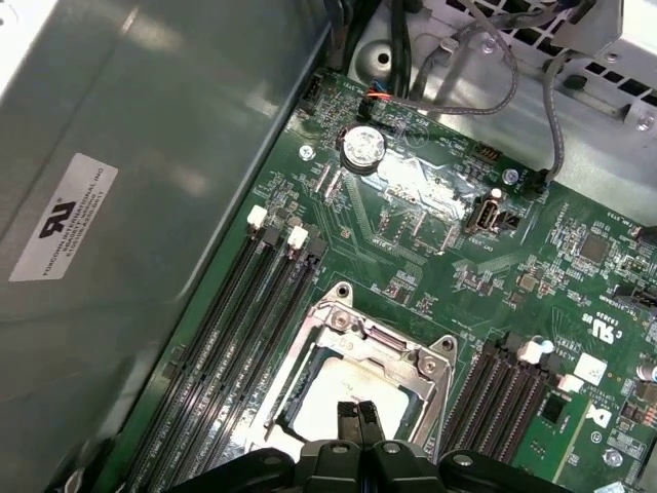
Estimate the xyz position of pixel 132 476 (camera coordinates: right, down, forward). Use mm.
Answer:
(-91, 104, 186)

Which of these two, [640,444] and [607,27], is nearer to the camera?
[607,27]

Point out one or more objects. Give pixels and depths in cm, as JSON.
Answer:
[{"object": "cpu cover", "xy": [399, 355], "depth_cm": 18.7}]

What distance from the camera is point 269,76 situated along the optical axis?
0.524ft

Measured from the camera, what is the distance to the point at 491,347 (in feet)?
0.61

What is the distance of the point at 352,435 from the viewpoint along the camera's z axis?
121 millimetres

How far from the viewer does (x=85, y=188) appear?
0.09 meters

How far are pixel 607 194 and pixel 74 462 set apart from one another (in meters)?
0.28

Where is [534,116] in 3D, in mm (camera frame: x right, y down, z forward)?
(109, -72, 214)

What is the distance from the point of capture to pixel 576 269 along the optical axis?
0.20 m

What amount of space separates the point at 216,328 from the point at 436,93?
166 mm

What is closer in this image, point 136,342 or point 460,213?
point 136,342

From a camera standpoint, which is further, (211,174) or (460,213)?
(460,213)

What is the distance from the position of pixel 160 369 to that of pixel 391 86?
182 millimetres

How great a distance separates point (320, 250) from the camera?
0.578ft

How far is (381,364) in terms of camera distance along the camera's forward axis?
0.18m

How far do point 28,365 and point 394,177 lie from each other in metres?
0.16

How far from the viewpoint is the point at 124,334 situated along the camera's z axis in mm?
151
